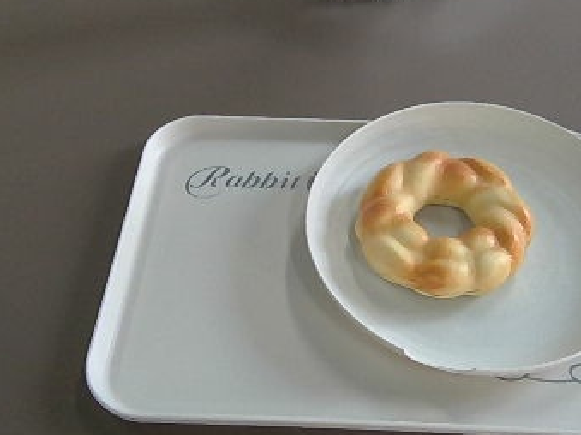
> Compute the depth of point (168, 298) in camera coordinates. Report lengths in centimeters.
46.4 cm.
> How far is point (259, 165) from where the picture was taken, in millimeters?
530 mm or so.
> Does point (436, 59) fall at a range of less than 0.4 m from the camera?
Nope
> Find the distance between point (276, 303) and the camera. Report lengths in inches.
About 18.1 in from the camera.
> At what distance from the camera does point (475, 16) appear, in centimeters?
Around 62.6 cm.
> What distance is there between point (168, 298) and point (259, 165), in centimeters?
About 11.6 cm apart.
